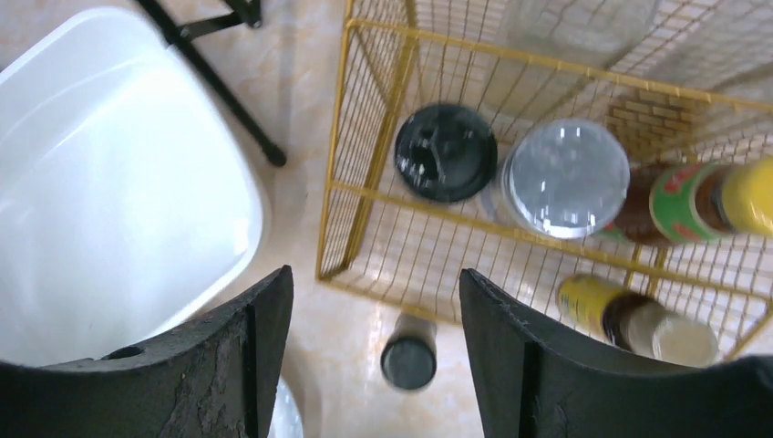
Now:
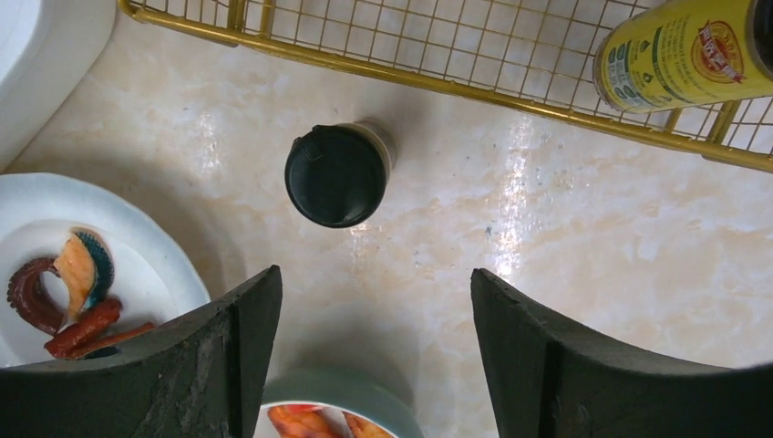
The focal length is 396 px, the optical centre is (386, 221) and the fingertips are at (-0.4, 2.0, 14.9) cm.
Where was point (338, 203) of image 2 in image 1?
[410, 378]
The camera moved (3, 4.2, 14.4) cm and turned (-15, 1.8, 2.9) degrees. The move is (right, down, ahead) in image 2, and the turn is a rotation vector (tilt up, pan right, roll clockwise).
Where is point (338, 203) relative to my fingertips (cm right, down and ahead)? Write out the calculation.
In image 1: (410, 378)
Lens distortion: small
With the camera's turn undone = (410, 378) rotated by (15, -1.8, -2.9) degrees = (401, 266)
Parallax in x = 401 - 338 = 63 px
Pixels from centre = 401 - 386 = 15 px
Depth = (focal length * move right - pixels from centre * move ahead) / parallax = (396 * 3 - 15 * 14.4) / 63 = (1188 - 216) / 63 = 972 / 63 = 15.4 cm
Right of the camera = (x - centre x) * depth / focal length = (338 - 386) * 15.4 / 396 = -1.9 cm
Down from the camera = (y - centre y) * depth / focal length = (203 - 221) * 15.4 / 396 = -0.7 cm
Offset = (right, down, depth) - fingertips = (-1.9, -0.7, 15.4) - (-0.4, 2.0, 14.9) = (-1.5, -2.7, 0.5) cm
Between the fingers? no
